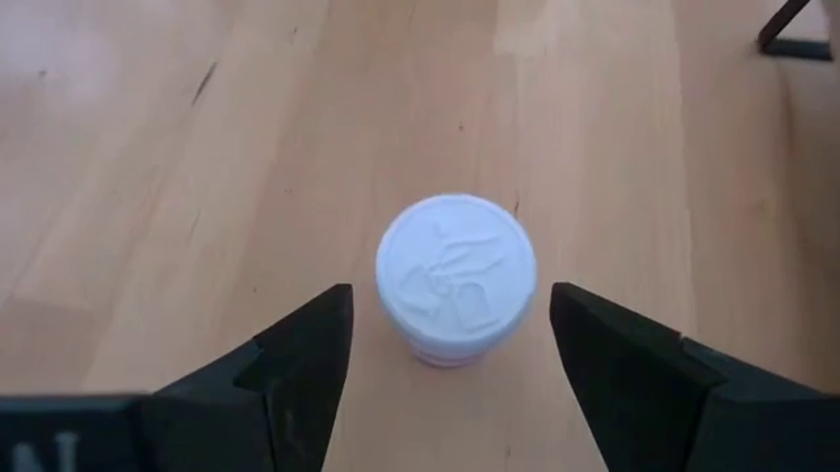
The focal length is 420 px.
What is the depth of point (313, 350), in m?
0.074
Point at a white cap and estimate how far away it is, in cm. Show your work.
Position in the image: (456, 277)
Edges: (411, 204), (501, 339)
Size in the image = sqrt((501 - 411)^2 + (339 - 204)^2) = 162 px
Physical size ≈ 3.8 cm
Distance = focal length * physical size / size in the image = 420 * 3.8 / 162 = 9.9 cm
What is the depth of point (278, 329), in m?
0.077
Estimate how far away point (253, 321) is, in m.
0.169
